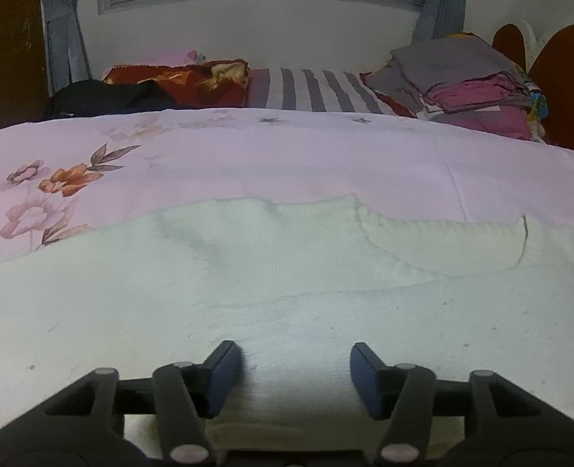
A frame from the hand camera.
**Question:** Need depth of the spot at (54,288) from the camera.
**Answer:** 17.9 cm from the camera.

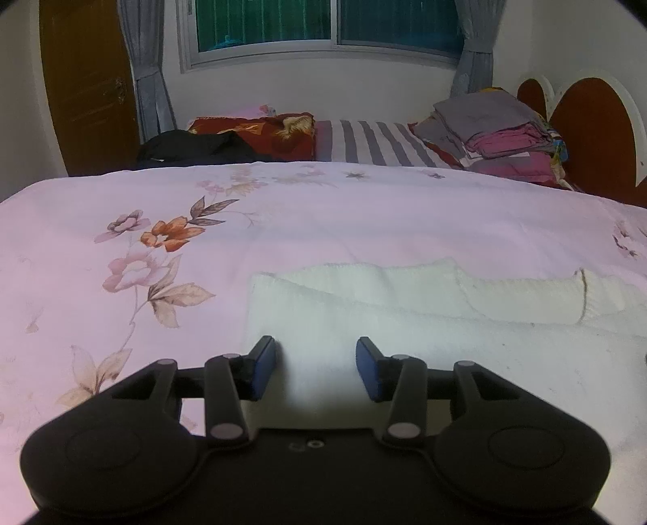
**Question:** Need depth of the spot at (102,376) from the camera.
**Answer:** 14.5 cm from the camera.

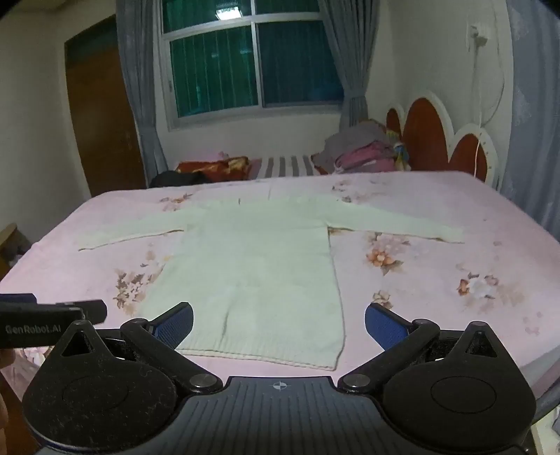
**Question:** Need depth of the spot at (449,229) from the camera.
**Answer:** 57.6 cm from the camera.

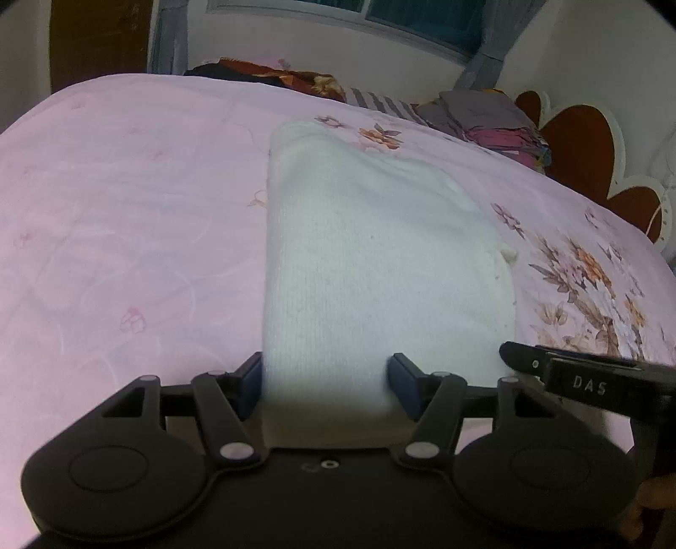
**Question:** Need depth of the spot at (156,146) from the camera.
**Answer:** 24.2 cm from the camera.

